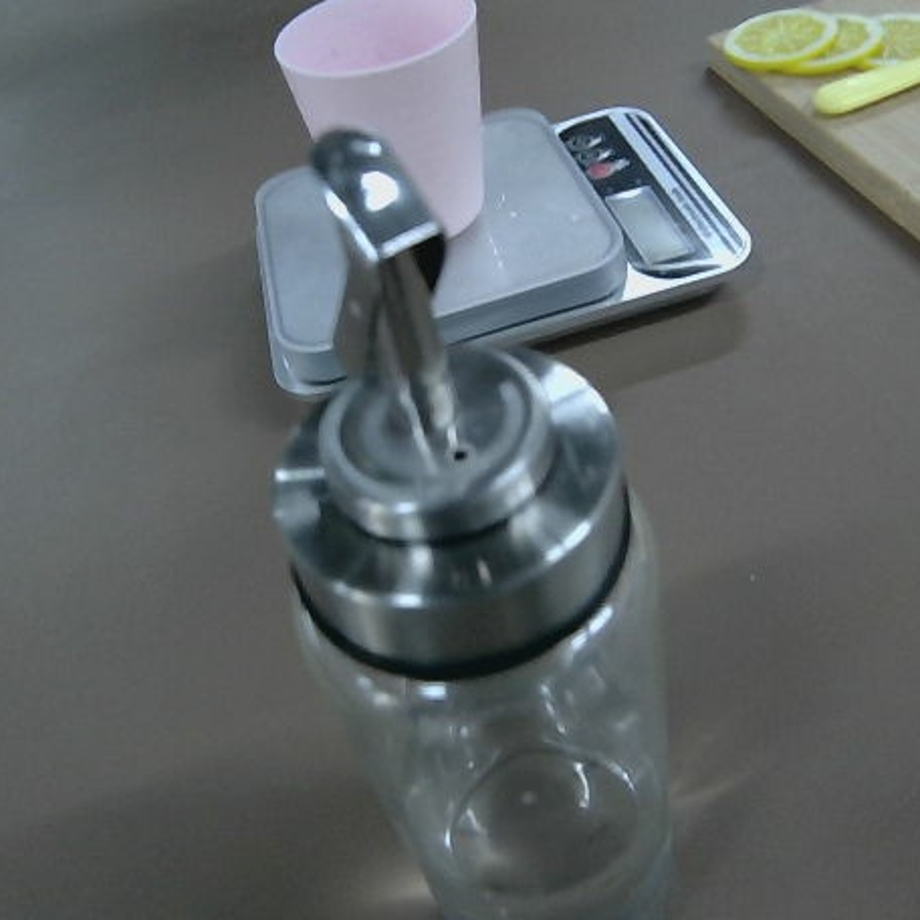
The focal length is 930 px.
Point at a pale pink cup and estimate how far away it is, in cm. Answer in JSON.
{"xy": [402, 37], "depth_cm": 38.0}
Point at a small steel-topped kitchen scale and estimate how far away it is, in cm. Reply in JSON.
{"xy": [600, 228], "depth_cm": 38.2}
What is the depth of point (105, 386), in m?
0.43
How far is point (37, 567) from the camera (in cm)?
35.8
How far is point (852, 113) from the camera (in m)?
0.44
